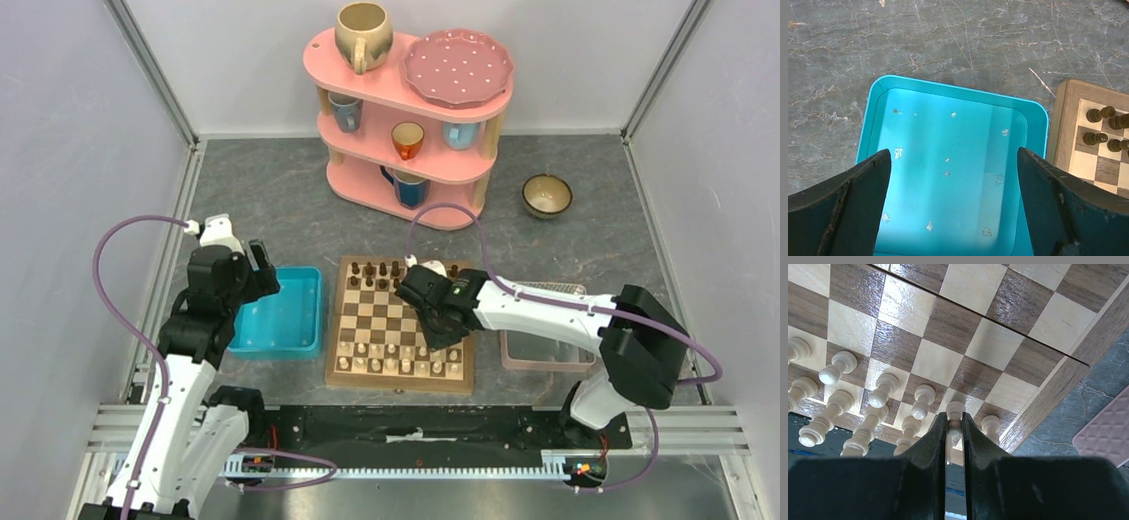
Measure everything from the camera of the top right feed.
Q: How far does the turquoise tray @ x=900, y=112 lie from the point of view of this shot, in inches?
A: It's roughly 11.8 inches from the lens.
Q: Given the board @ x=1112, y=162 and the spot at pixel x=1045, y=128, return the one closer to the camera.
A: The spot at pixel x=1045, y=128, by the look of it.
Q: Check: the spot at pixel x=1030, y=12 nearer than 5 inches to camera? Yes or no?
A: No
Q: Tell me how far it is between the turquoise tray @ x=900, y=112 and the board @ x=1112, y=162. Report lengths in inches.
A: Somewhere around 10.1 inches.
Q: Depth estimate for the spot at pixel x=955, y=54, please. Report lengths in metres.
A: I'd say 0.319 metres.
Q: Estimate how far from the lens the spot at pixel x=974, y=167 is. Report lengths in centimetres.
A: 30.7 centimetres from the camera.
